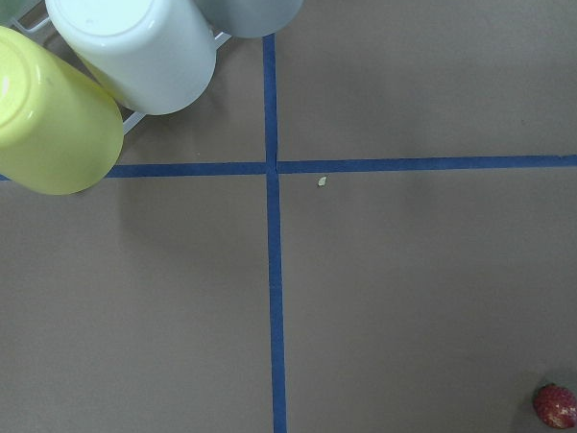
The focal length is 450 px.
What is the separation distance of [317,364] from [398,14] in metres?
0.29

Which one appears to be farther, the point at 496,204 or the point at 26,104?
the point at 496,204

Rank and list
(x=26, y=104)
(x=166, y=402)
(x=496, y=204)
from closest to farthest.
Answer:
1. (x=26, y=104)
2. (x=166, y=402)
3. (x=496, y=204)

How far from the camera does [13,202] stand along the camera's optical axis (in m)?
0.34

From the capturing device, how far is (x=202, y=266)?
34.0 cm

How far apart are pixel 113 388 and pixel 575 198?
1.268 ft

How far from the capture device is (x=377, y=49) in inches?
14.17

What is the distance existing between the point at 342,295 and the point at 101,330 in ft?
0.60

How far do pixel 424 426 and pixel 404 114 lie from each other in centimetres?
24.1

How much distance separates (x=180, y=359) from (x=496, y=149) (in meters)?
0.30

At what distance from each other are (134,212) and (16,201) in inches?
3.50

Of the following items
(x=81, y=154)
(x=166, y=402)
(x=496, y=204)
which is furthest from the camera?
(x=496, y=204)

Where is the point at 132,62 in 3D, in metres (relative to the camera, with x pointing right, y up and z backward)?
(-0.074, 0.072, -0.210)

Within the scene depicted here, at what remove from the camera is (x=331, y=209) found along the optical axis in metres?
0.35

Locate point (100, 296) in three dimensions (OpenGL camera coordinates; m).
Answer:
(-0.141, -0.060, -0.335)

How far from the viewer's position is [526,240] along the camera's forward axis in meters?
0.35

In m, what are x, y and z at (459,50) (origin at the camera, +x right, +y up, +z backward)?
(0.139, 0.136, -0.362)

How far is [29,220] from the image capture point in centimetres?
33.8

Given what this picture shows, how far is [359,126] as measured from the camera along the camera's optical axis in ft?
1.16

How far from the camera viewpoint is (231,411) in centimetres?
33.2

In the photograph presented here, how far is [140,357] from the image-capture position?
1.091ft

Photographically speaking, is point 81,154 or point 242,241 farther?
point 242,241
